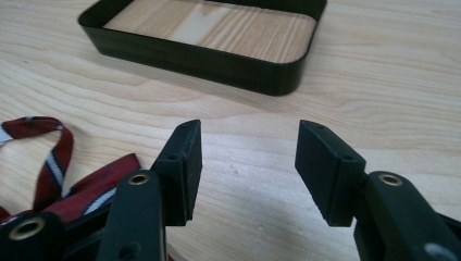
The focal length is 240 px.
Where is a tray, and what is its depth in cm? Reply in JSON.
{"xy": [268, 76], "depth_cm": 15.7}
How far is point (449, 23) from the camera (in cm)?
20.1
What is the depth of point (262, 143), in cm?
15.2
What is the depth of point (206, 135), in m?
0.159
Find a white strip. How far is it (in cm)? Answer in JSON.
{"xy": [58, 174], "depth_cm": 14.8}
